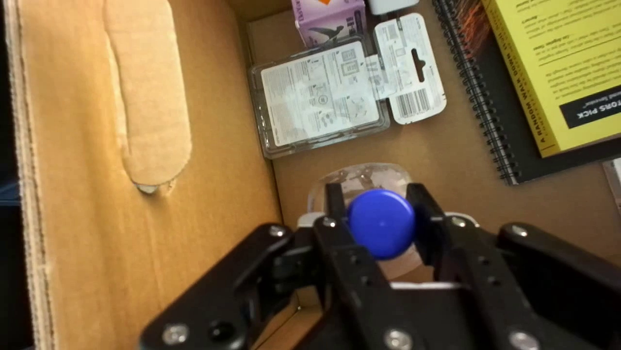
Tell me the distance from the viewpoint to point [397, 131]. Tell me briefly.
It's about 13.3 in away.
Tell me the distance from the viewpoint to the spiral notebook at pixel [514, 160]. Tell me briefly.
It's about 12.1 in away.
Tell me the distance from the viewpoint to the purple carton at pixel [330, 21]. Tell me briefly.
It's about 12.5 in away.
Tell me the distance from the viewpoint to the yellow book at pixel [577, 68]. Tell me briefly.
It's about 10.9 in away.
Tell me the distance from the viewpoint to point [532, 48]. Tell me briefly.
It's about 11.3 in away.
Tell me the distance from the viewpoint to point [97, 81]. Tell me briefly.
It's about 6.1 in away.
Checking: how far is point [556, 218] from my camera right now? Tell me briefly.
Roughly 11.9 in from the viewpoint.
